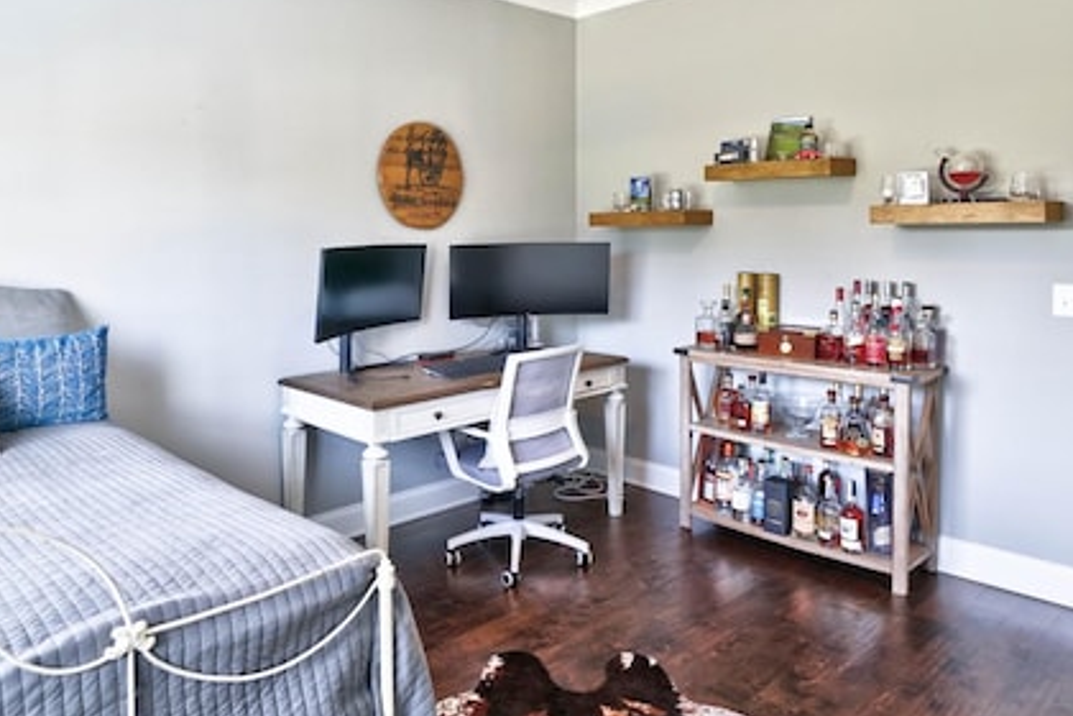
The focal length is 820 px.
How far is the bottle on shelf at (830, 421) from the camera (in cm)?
316.5
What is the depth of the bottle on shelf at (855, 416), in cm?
316.3
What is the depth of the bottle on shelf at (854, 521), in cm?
309.2
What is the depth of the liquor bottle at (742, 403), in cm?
352.1
